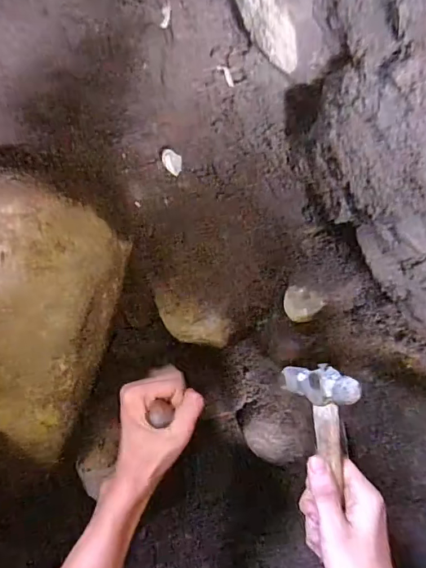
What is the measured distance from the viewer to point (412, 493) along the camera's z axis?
568 millimetres

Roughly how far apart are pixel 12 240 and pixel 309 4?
32.0cm

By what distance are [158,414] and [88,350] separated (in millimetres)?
178

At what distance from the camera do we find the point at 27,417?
1.623ft

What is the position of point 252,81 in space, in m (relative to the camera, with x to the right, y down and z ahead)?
(0.037, -0.191, 0.464)

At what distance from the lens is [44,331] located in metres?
0.452

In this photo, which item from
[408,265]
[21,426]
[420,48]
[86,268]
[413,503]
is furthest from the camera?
[413,503]

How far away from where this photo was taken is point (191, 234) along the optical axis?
1.776ft

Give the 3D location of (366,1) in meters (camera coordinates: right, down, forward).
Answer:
(0.100, -0.182, 0.326)

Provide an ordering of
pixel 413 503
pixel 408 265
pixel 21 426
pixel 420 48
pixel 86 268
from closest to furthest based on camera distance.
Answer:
1. pixel 420 48
2. pixel 408 265
3. pixel 86 268
4. pixel 21 426
5. pixel 413 503

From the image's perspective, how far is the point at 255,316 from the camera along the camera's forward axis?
55.3 cm

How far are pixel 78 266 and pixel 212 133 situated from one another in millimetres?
217

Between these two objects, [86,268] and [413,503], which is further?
[413,503]

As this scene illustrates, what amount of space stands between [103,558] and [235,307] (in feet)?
1.013

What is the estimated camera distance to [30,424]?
0.500 meters

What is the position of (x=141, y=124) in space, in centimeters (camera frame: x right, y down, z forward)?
(-8.7, -18.4, 55.3)

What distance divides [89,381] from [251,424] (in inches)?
9.46

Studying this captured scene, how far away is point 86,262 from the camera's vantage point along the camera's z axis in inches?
17.86

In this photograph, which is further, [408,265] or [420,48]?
[408,265]

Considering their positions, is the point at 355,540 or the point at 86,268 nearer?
the point at 355,540

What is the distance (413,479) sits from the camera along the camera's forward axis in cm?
56.5

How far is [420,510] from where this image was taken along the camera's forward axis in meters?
0.563

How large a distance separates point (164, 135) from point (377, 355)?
39.1 centimetres
